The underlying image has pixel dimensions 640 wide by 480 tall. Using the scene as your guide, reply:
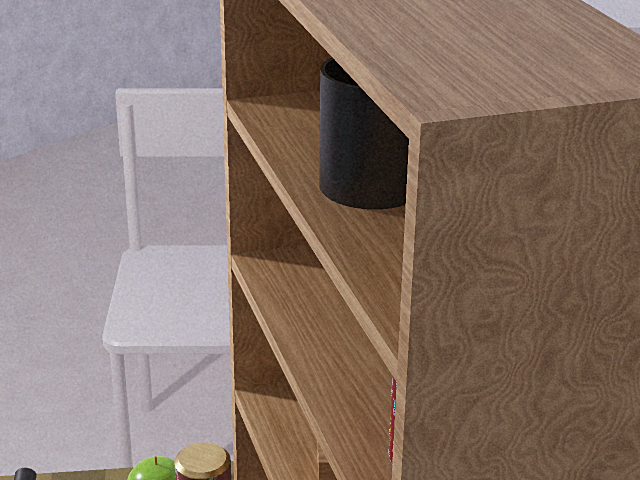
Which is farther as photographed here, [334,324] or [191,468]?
[191,468]

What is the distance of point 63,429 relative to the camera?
2907mm

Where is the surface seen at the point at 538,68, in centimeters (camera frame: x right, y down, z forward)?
(12.2, -9.5, 66.1)

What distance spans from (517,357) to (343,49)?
205mm

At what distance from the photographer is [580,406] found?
714mm

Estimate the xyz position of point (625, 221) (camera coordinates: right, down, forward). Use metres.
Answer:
(0.169, -0.010, 0.658)

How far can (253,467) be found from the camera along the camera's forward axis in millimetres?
1217

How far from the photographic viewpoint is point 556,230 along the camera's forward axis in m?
0.65

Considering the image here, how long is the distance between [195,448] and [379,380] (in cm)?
28.5

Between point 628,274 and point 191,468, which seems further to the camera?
point 191,468

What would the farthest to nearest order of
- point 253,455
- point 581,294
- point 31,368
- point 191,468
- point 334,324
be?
point 31,368, point 253,455, point 191,468, point 334,324, point 581,294

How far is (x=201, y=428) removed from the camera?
2917 millimetres

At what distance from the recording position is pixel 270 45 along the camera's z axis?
1.01 m

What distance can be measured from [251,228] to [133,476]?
31.8 cm

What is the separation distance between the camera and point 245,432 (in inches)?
46.97

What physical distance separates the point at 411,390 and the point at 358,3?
0.841 feet

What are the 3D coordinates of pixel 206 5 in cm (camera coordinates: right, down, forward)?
(-45.3, -93.6, 474.4)

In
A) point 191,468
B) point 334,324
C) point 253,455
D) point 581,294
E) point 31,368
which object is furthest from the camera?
point 31,368

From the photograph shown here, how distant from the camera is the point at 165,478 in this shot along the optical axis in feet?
3.99

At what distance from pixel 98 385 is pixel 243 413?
6.578 feet

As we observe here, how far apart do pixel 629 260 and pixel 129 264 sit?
211.6 centimetres

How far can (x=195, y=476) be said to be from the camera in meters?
1.10

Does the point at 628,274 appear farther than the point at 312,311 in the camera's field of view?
No
